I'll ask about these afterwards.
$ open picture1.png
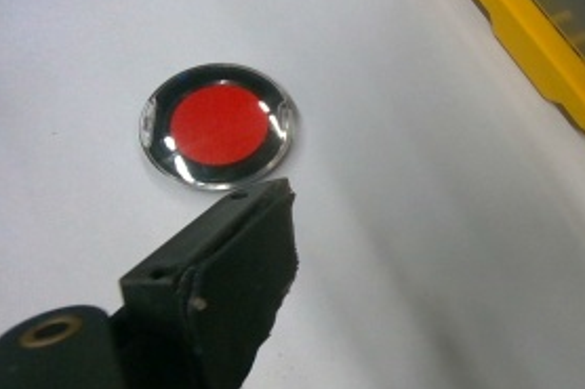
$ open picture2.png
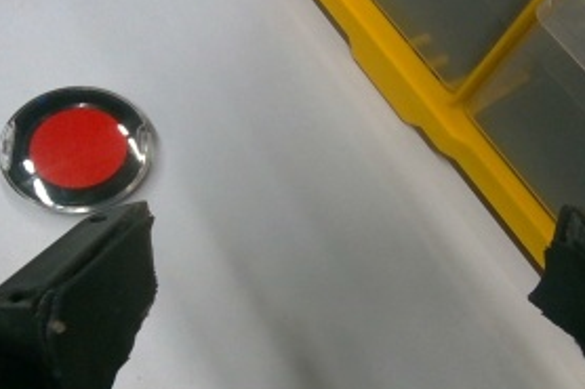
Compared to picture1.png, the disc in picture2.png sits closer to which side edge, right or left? left
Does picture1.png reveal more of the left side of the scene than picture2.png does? yes
